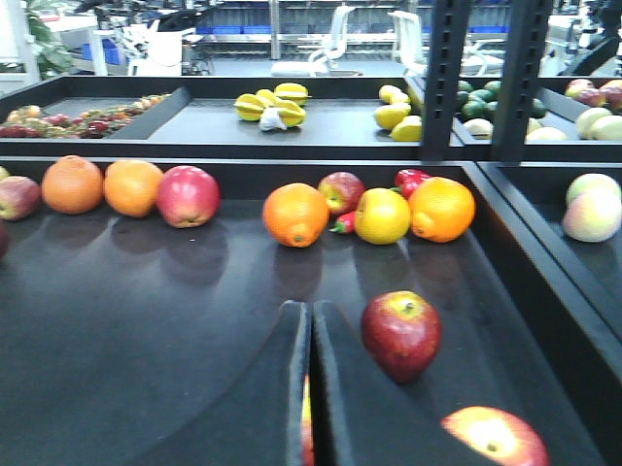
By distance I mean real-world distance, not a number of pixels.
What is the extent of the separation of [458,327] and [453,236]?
192 millimetres

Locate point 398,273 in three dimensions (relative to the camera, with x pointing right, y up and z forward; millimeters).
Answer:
(122, -75, 650)

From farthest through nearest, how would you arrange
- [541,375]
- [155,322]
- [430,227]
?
1. [430,227]
2. [155,322]
3. [541,375]

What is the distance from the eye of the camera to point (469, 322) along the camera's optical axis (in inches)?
21.80

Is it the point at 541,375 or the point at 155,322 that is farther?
the point at 155,322

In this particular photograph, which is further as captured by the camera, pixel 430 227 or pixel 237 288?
pixel 430 227

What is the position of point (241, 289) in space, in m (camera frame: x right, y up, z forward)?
(-0.086, -0.092, 0.617)

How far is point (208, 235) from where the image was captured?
2.487 feet

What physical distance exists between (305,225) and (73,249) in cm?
34.6

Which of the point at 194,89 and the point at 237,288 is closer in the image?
the point at 237,288

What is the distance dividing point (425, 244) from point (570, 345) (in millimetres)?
293

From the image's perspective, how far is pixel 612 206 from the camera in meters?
0.692

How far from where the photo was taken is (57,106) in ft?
5.126

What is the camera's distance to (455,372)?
481 millimetres

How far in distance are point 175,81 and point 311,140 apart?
26.99 inches

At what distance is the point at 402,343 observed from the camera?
42.9 cm

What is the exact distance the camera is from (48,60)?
2.400 m

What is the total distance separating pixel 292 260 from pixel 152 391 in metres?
0.276

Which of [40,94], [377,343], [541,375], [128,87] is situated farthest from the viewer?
[128,87]

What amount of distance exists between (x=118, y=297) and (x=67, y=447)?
0.222 m

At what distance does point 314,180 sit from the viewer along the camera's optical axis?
0.861m

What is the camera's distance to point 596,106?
1347 mm

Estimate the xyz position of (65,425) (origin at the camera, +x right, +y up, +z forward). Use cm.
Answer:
(-21.2, -18.2, 42.6)
